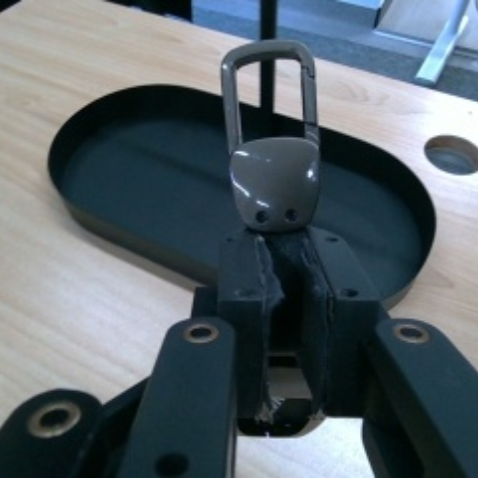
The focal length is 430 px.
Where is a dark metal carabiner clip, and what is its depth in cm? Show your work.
Position in the image: (273, 150)
Endpoints: (266, 40), (277, 231)
Apparent size = √((277 − 266)² + (231 − 40)²) = 191 px
Real size ≈ 4.8 cm
Distance = focal length × real size ÷ apparent size = 430 × 4.8 ÷ 191 = 10.8 cm
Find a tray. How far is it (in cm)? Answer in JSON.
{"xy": [120, 210], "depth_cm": 33.5}
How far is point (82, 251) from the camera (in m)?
0.314
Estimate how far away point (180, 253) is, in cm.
27.8
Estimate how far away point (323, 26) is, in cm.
175.5
